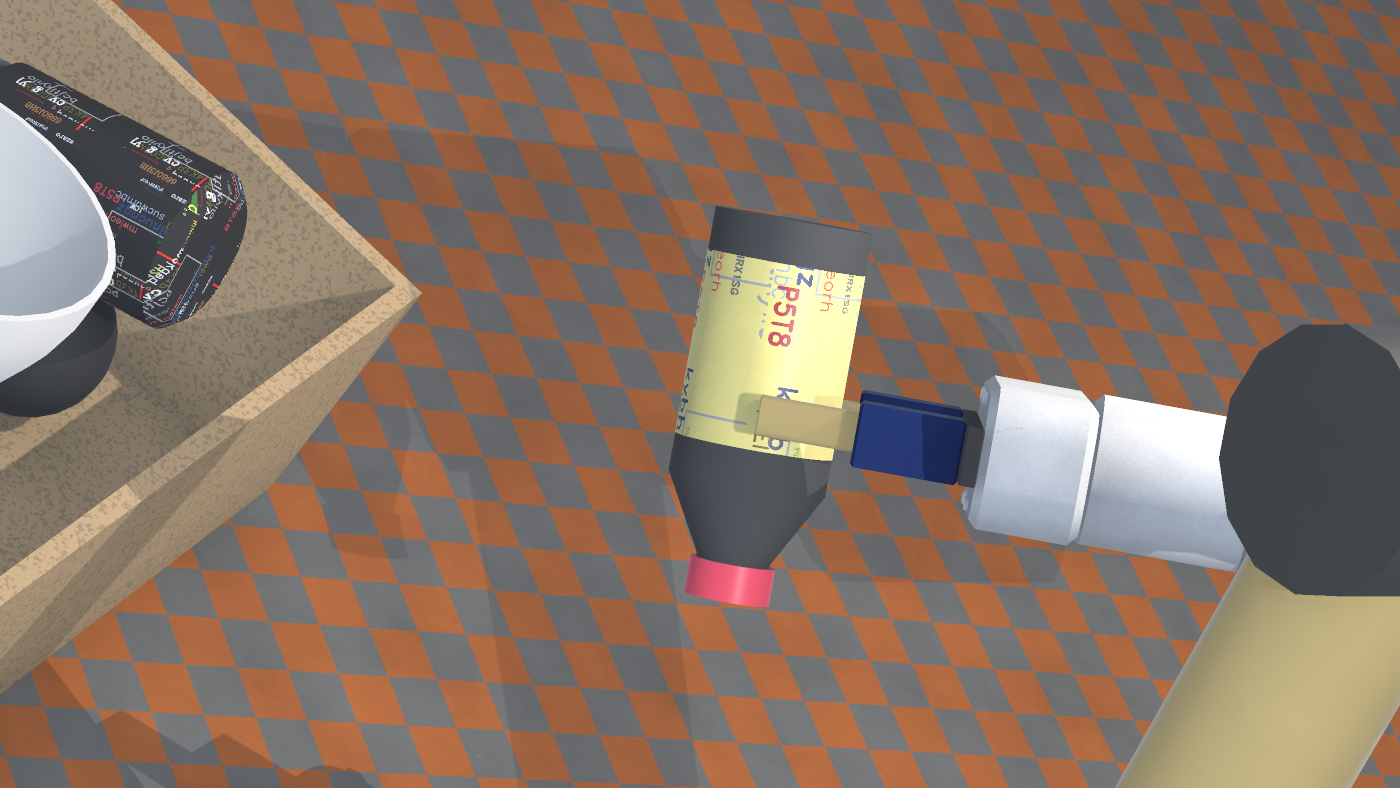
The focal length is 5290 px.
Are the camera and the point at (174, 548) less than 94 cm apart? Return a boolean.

false

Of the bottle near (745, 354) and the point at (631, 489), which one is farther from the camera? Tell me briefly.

Probably the point at (631, 489).

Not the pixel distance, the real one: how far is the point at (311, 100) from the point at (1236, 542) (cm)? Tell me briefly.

About 62 cm apart.

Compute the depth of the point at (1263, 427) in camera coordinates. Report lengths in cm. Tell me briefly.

About 160 cm from the camera.

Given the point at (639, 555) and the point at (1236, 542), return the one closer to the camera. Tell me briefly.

Going with the point at (1236, 542).

